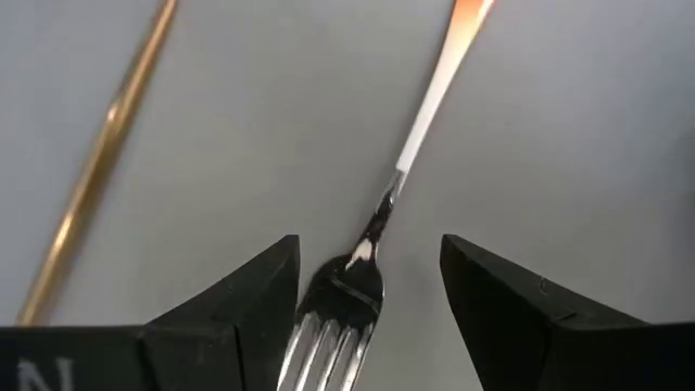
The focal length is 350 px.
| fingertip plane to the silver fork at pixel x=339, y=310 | 0.8 centimetres. |
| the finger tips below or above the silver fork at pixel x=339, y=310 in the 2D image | Above. |
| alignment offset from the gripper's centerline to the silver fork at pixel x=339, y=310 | Left 1.3 centimetres, then down 2.8 centimetres. |
